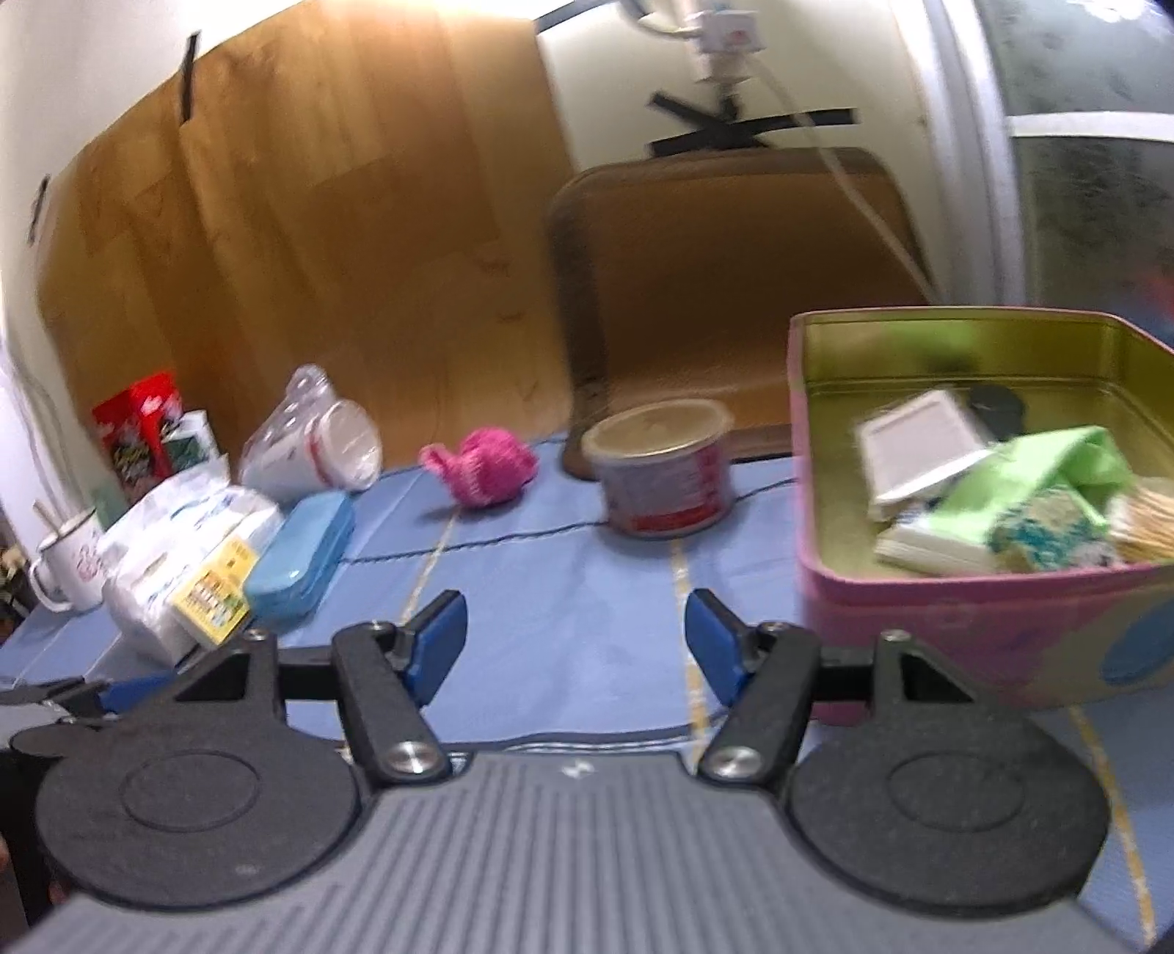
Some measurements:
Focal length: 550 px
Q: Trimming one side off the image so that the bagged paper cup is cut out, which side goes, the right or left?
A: left
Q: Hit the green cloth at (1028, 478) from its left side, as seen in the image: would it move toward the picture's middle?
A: no
